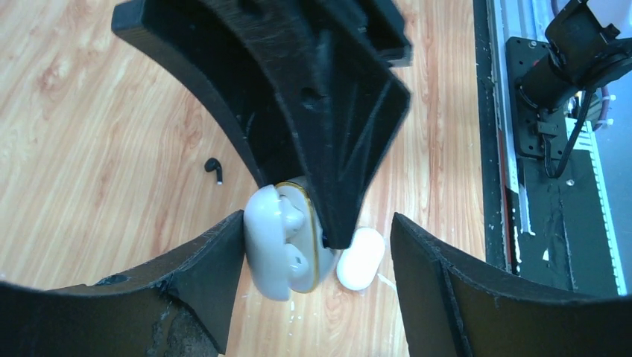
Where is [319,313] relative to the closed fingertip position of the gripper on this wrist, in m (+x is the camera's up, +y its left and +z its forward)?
(-0.119, 0.001, 0.183)

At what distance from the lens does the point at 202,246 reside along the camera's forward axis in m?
0.099

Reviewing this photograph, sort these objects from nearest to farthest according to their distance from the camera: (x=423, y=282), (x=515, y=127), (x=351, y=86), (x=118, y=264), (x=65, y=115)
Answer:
(x=423, y=282) → (x=351, y=86) → (x=118, y=264) → (x=65, y=115) → (x=515, y=127)

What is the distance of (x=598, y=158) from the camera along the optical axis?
431 mm

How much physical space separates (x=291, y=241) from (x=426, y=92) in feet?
1.222

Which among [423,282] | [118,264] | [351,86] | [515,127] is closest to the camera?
[423,282]

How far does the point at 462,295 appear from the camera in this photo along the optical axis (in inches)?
2.93

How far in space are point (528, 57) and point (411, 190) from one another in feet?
0.952

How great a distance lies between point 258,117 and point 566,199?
430mm

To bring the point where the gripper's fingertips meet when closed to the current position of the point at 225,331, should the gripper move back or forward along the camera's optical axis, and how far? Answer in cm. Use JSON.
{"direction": "back", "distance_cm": 3.5}

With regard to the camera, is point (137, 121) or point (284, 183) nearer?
point (284, 183)

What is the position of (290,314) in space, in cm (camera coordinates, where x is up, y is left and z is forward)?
(-13.7, 3.2, 32.9)

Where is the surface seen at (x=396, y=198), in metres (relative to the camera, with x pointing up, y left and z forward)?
(-0.020, -0.089, 0.385)

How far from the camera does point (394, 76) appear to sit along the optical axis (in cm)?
12.8

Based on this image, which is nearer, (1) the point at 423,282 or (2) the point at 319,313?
(1) the point at 423,282

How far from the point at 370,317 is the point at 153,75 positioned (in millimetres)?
395

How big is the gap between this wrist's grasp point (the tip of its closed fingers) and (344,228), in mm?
14

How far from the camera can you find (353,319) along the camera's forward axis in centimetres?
33.3

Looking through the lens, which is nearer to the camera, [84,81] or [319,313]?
[319,313]

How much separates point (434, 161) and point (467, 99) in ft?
0.377

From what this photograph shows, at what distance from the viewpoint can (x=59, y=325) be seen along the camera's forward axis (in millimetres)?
46

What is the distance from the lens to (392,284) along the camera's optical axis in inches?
13.76

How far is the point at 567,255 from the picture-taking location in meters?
0.378

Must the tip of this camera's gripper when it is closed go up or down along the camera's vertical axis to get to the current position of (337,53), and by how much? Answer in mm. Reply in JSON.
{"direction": "up", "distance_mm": 60}

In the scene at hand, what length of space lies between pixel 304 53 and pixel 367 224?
0.978 feet

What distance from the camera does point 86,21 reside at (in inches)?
16.96

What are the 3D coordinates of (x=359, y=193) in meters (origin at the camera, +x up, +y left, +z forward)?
(-0.006, -0.018, 0.150)
